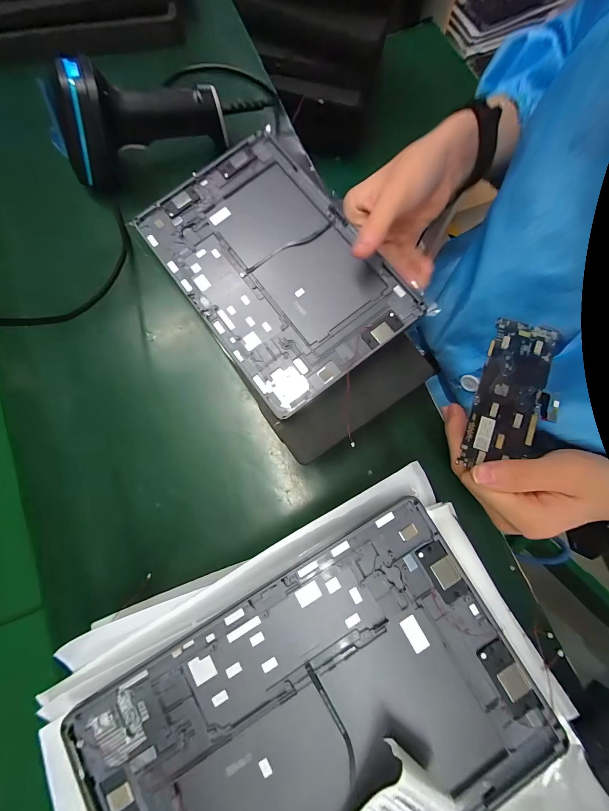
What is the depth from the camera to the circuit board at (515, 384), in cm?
21.7
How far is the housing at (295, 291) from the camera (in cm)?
27.7
